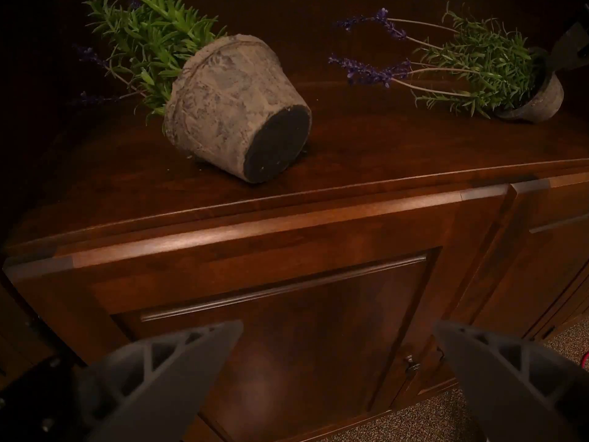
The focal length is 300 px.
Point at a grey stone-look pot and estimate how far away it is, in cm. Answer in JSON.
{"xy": [234, 111], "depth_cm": 16.8}
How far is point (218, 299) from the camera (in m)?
0.235
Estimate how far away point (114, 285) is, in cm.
18.7
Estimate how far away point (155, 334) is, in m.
0.235
